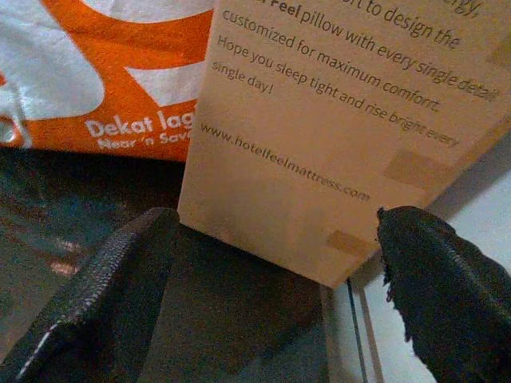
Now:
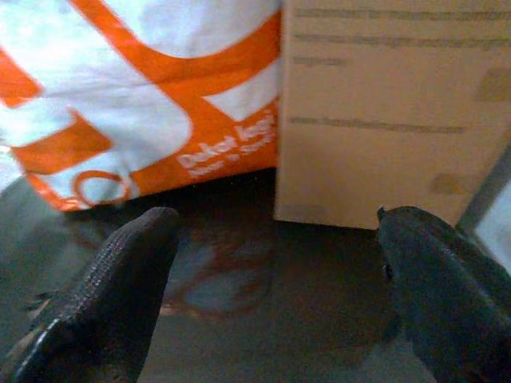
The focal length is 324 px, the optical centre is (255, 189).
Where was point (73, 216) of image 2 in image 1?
out of view
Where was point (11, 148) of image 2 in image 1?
out of view
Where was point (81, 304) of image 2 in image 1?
on the gripper
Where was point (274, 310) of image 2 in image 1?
hidden
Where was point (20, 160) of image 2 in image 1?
out of view
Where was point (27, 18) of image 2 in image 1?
out of view
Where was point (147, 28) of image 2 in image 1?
out of view
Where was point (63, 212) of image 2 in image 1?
out of view
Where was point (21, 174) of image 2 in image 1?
out of view
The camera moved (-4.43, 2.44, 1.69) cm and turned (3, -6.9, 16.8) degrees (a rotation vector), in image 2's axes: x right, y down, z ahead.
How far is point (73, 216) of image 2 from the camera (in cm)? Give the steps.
Same point in image 1: out of view, so can't triangulate
Estimated depth ≈ 33.7 cm
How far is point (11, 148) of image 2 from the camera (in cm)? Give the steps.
Same point in image 1: out of view, so can't triangulate
Estimated depth ≈ 30.2 cm
